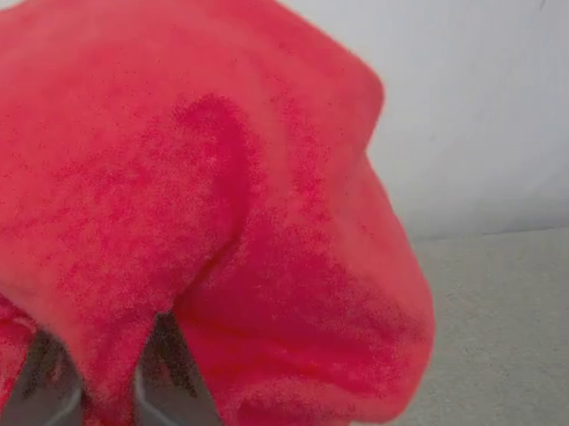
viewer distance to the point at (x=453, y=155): 0.65m.
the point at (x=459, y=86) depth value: 0.57m.
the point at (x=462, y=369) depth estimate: 0.51m.
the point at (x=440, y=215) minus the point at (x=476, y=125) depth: 0.10m.
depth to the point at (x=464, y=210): 0.74m.
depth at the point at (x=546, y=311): 0.61m.
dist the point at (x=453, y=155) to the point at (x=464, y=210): 0.11m.
